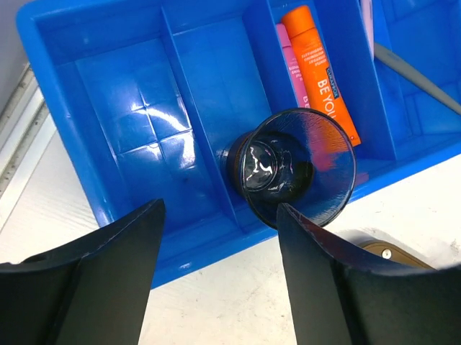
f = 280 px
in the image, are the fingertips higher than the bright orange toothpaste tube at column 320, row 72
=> no
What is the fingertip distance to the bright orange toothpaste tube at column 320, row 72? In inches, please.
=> approx. 7.6 in
